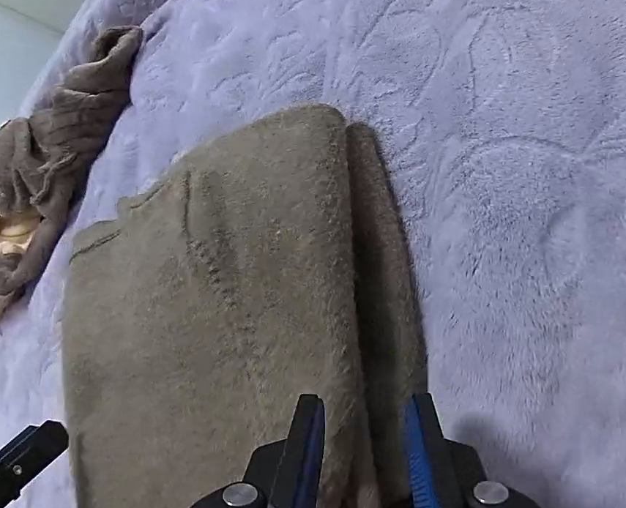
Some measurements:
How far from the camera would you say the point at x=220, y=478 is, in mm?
160 millimeters
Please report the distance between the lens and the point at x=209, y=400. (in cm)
17.5 centimeters
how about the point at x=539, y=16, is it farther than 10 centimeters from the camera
yes
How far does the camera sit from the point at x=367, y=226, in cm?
17.6 centimeters
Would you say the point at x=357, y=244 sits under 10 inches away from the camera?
yes
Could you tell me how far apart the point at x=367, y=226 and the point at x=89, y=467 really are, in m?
0.196 meters
